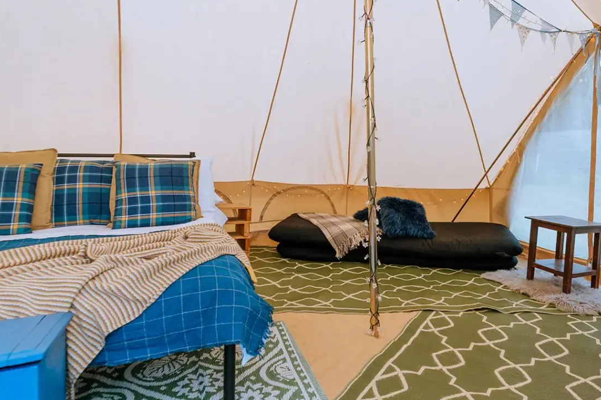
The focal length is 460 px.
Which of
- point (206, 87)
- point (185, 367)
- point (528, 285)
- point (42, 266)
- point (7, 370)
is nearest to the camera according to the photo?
point (7, 370)

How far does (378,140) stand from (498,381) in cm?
270

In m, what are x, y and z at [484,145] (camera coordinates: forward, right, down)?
(4.25, 1.81, -0.54)

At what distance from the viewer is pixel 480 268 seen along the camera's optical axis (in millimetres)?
3811

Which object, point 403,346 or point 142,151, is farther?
point 142,151

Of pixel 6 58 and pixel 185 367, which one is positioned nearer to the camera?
pixel 185 367

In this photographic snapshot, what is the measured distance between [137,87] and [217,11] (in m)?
0.85

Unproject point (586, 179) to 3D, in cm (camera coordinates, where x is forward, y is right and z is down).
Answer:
(346, 236, -16)

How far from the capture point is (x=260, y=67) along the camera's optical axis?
3.86 meters

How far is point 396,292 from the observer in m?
3.28

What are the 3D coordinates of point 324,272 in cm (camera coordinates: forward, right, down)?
(386, 23, 59)

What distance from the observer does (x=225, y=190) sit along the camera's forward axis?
467cm

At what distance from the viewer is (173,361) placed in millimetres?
2388

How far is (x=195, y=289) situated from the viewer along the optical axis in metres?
1.88

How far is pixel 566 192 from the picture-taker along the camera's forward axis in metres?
3.64

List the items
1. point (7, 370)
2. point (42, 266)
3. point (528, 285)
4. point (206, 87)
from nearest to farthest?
point (7, 370)
point (42, 266)
point (528, 285)
point (206, 87)

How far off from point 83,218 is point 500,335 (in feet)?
8.47

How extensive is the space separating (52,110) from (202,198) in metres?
1.28

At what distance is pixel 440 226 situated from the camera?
421 centimetres

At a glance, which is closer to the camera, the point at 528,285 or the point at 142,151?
the point at 528,285

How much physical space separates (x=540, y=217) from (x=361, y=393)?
87.5 inches

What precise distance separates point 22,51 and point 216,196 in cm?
160

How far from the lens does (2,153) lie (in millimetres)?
3346
